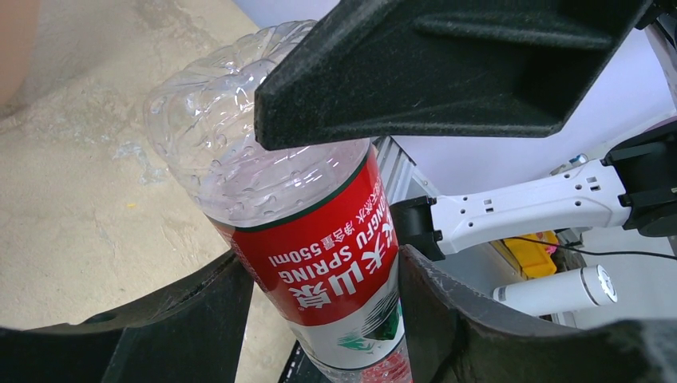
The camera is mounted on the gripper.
* **side offset the bottle near <292, 203> (centimetres; use signs: + is right):** -0.6
* **the label near <318, 257> distance (gripper tips) (centimetres):** 4.6
